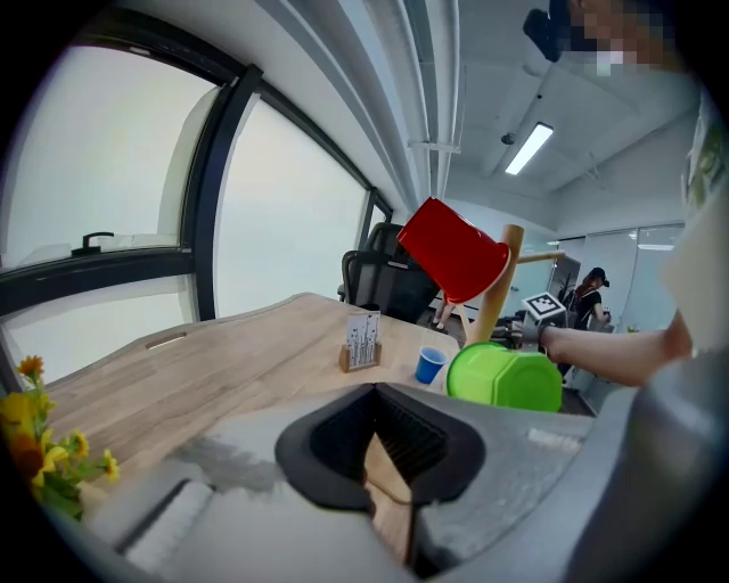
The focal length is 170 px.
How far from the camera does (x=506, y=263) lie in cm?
10.7

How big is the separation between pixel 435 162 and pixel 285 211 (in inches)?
81.42

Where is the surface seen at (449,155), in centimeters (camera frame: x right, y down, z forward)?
(68.5, -121.8, 115.6)

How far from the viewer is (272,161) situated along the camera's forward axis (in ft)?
2.402

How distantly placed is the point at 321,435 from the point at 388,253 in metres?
0.771

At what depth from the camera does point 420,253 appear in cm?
13.2

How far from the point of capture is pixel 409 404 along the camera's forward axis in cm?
7.8

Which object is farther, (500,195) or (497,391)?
(500,195)

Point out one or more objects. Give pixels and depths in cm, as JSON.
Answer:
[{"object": "wooden mug tree", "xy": [498, 300], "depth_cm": 13.9}, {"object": "green cup", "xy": [505, 378], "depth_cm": 7.2}, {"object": "small card holder", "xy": [362, 342], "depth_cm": 41.4}, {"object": "red cup", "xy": [453, 248], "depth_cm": 11.8}]

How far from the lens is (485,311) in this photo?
0.146m

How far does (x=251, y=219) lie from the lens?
2.500 feet

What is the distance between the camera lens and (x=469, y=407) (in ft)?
0.216

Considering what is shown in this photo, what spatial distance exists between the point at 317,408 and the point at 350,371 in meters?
0.349

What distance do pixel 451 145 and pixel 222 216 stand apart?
1579 millimetres

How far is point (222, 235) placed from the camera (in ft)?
2.125

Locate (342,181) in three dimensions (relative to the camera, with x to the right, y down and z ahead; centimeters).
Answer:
(-24.8, -103.9, 137.3)

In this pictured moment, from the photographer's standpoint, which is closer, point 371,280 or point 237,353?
point 237,353

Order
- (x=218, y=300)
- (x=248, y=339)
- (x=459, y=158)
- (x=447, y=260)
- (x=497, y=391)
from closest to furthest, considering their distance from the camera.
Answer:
(x=497, y=391) < (x=447, y=260) < (x=248, y=339) < (x=218, y=300) < (x=459, y=158)
